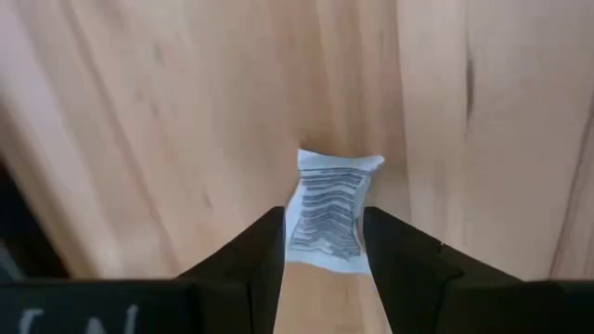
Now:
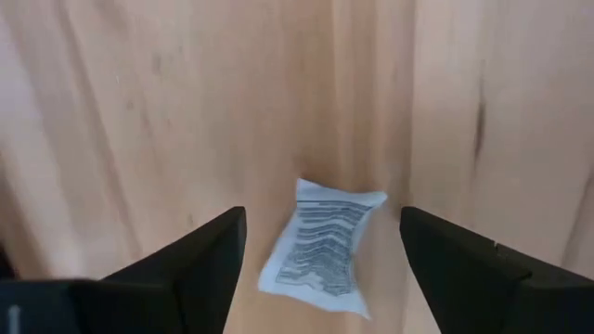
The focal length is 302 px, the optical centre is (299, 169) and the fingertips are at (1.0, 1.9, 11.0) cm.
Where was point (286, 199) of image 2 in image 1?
[289, 168]
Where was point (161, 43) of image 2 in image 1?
[160, 33]
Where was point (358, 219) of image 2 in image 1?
[358, 184]
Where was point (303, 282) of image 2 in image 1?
[315, 248]
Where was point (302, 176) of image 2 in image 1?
[301, 146]
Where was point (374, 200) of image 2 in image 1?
[372, 164]
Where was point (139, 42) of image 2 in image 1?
[141, 35]
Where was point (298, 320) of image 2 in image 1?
[313, 284]
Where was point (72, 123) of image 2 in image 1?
[92, 121]
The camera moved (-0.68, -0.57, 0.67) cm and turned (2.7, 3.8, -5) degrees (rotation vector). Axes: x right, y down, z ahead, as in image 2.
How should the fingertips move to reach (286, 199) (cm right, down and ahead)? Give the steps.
Match in image 1: (289, 168)
Lens distortion: small
Corrected for the turn = (289, 168) rotated by (-2.7, -3.8, 5) degrees = (268, 181)
Disparity in x = 268 - 286 = -18 px
Pixels from centre = 268 - 299 = -31 px
Depth = (focal length × move right - pixels from centre × move ahead) / disparity = (302 × (-0.68) - (-31) × 0.67) / (-18) = (-205.36 - (-20.77)) / (-18) = -184.59 / (-18) = 10.3 cm
Right of the camera = (x - centre x) × depth / focal length = (286 - 299) × 10.3 / 302 = -0.4 cm
Down from the camera = (y - centre y) × depth / focal length = (199 - 169) × 10.3 / 302 = 1.0 cm
Offset = (right, down, depth) - fingertips = (-0.4, 1.0, 10.3) - (1.0, 1.9, 11.0) = (-1.4, -0.9, -0.7) cm
Between the fingers? maybe
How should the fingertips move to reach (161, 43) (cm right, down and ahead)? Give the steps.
Match in image 1: (160, 33)
Lens distortion: small
Corrected for the turn = (160, 33) rotated by (-2.7, -3.8, 5) degrees = (150, 33)
Disparity in x = 150 - 161 = -11 px
Pixels from centre = 150 - 299 = -149 px
Depth = (focal length × move right - pixels from centre × move ahead) / disparity = (302 × (-0.68) - (-149) × 0.67) / (-11) = (-205.36 - (-99.83)) / (-11) = -105.53 / (-11) = 9.6 cm
Right of the camera = (x - centre x) × depth / focal length = (161 - 299) × 9.6 / 302 = -4.4 cm
Down from the camera = (y - centre y) × depth / focal length = (43 - 169) × 9.6 / 302 = -4.0 cm
Offset = (right, down, depth) - fingertips = (-4.4, -4.0, 9.6) - (1.0, 1.9, 11.0) = (-5.4, -5.9, -1.4) cm
Between the fingers? no
